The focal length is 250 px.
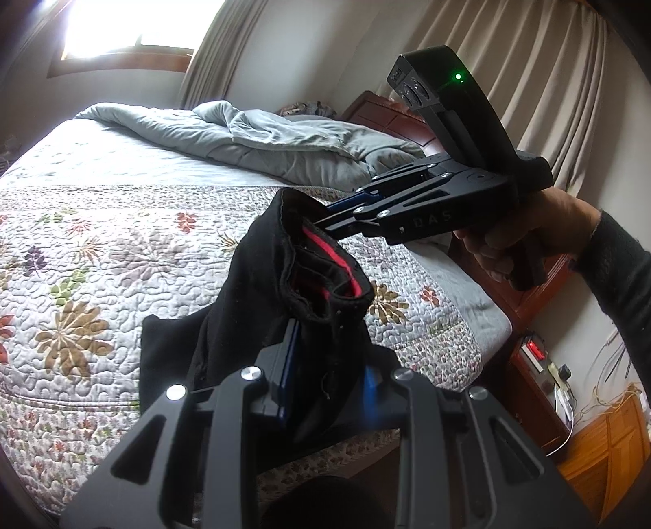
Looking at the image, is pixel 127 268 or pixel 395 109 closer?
pixel 127 268

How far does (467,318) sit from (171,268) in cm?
77.1

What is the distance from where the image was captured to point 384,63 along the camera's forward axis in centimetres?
150.2

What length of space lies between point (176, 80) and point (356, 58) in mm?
1613

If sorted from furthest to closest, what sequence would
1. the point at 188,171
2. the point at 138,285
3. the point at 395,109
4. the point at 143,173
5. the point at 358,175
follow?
the point at 395,109, the point at 358,175, the point at 188,171, the point at 143,173, the point at 138,285

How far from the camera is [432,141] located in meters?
1.202

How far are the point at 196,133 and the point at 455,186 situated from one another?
1083 mm

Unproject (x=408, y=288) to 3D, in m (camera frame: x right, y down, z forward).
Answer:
(0.217, 0.059, 0.645)

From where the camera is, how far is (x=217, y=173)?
0.786 meters

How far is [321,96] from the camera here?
197.8cm

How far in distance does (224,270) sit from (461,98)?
0.440 meters

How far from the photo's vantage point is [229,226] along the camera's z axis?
55.9 cm

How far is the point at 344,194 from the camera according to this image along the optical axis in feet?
2.987

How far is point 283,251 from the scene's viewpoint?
0.128 metres

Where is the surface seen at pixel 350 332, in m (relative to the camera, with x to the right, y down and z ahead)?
(0.009, 0.026, 0.095)

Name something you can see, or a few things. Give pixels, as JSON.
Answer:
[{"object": "black pants", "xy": [261, 285]}, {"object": "floral quilt", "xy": [102, 261]}]

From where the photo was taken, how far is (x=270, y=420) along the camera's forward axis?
0.064 metres

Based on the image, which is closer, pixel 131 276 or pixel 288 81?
pixel 131 276
